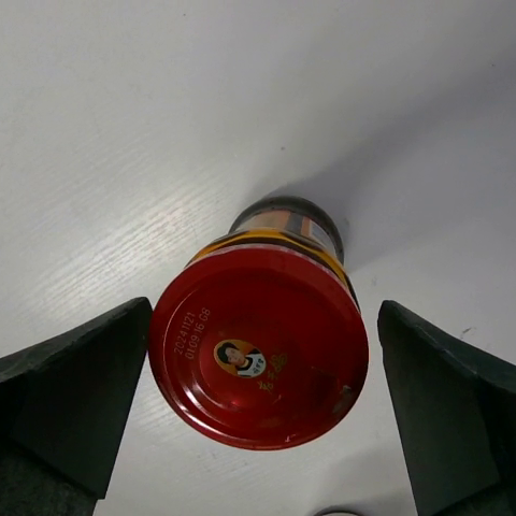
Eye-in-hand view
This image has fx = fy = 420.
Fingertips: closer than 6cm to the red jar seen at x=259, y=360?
yes
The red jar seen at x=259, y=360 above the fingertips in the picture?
no
